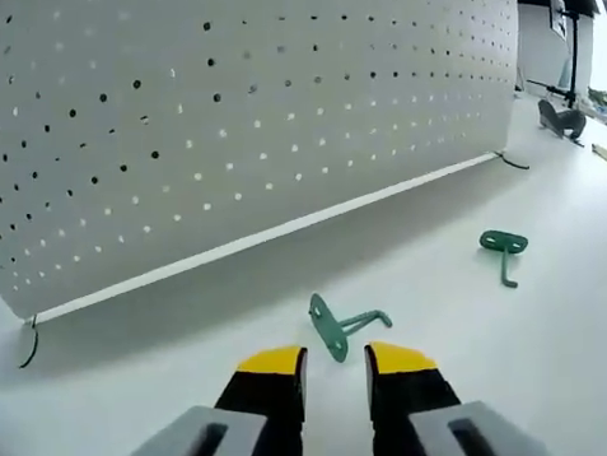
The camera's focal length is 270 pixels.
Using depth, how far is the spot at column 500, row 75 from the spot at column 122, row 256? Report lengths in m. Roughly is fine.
0.49 m
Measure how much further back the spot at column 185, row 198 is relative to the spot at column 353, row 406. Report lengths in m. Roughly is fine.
0.07 m
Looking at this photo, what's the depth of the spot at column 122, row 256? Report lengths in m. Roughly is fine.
0.18 m
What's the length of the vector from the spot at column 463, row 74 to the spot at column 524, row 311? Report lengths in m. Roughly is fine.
0.26 m
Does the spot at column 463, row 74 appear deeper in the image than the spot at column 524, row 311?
yes
